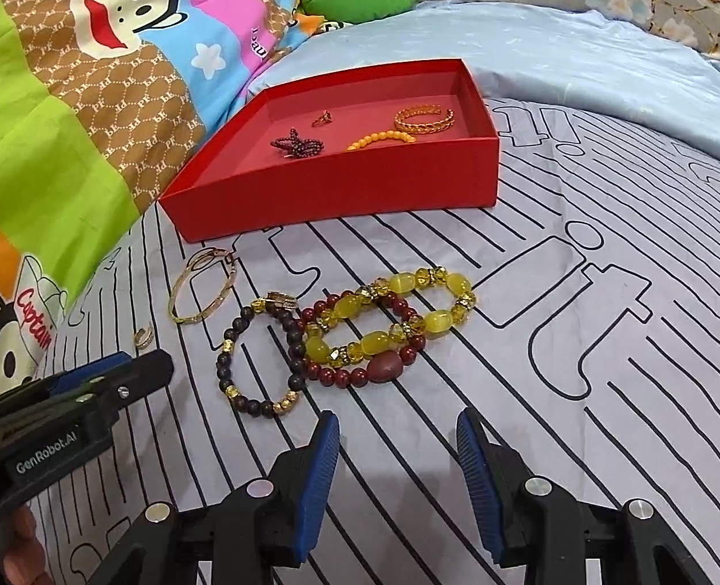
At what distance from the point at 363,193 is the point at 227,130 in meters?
0.20

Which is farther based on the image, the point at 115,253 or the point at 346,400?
the point at 115,253

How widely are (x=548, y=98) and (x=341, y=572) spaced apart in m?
0.44

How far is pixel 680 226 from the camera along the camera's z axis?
0.17 meters

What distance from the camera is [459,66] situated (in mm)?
329

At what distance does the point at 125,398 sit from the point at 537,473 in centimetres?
17.5

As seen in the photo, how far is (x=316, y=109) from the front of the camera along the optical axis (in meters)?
0.40

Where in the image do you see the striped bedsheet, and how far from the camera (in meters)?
[596,350], 0.138 meters

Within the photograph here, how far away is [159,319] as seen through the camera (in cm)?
22.4

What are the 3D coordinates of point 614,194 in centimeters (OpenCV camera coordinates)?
(18.3, -7.9, 20.5)

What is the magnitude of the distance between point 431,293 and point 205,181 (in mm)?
235

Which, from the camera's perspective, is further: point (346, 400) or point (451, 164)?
point (451, 164)

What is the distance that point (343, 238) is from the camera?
0.23m

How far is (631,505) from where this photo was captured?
0.173 feet

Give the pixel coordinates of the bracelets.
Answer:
[390, 321]

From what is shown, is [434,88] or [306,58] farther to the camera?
[306,58]

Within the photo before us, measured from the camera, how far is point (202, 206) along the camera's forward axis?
0.24m

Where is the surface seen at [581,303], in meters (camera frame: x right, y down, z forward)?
(0.113, 0.003, 0.156)

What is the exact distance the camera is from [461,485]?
0.391ft
